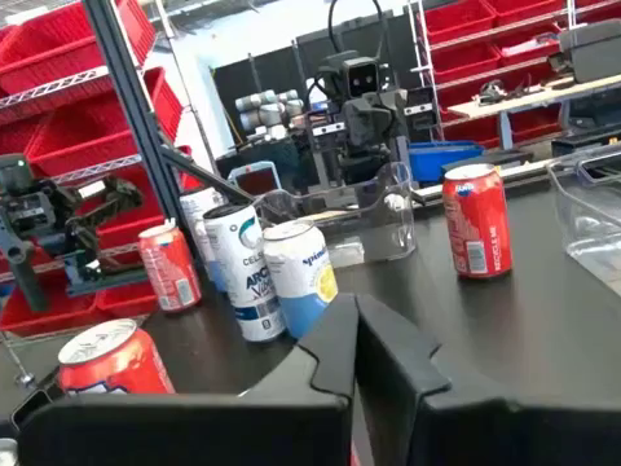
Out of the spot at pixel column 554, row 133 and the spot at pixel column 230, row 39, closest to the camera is the spot at pixel column 554, row 133.
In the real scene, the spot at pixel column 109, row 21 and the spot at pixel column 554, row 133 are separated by 3.818 m, point to point.
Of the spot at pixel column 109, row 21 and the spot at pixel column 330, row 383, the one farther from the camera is the spot at pixel column 109, row 21.
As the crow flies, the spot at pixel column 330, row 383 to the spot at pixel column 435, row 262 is 0.530 m.
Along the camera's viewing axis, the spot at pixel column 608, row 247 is 0.459 m out.
